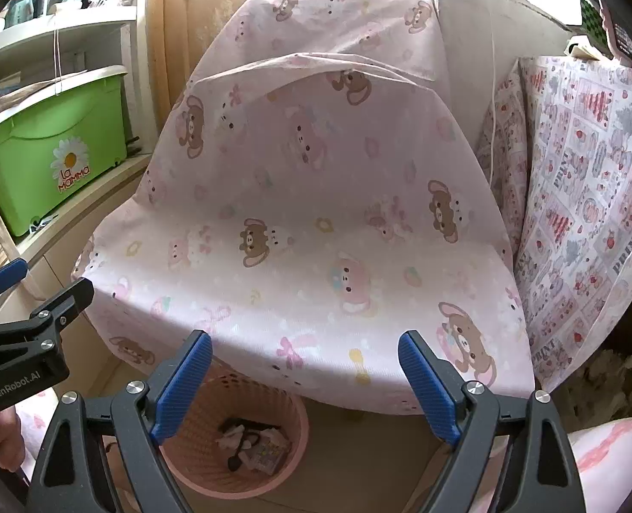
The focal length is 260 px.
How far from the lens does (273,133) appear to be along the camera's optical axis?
30.7 cm

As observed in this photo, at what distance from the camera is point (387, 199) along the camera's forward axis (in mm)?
336

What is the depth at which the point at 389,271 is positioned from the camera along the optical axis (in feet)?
0.92

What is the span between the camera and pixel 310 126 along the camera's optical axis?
293 millimetres

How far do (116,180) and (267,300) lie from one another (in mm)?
542

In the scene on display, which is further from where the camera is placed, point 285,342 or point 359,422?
point 359,422

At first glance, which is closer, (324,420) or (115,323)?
(115,323)

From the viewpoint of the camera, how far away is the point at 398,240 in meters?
0.32

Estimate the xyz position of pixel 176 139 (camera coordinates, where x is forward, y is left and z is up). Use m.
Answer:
(0.332, 0.211, 0.181)

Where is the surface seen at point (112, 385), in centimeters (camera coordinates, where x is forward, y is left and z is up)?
(49.3, 55.6, -35.5)

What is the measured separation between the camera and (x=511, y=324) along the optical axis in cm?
21.8

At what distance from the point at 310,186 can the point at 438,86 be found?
0.874ft

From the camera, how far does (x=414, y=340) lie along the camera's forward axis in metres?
0.10

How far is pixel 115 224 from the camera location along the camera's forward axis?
0.31 meters

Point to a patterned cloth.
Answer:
(580, 196)

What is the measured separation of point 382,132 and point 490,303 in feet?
0.76

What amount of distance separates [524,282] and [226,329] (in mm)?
414

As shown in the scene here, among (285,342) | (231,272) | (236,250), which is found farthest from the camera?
(236,250)
